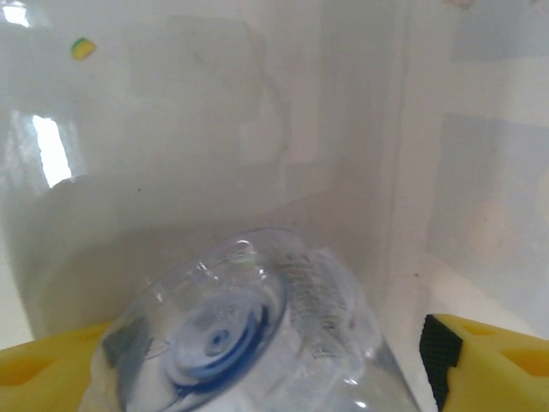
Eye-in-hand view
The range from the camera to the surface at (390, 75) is 7.8cm.
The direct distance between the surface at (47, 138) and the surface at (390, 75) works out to 7.5cm.
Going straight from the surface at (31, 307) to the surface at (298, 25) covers 8.8cm.
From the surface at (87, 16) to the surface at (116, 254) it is 4.9cm.
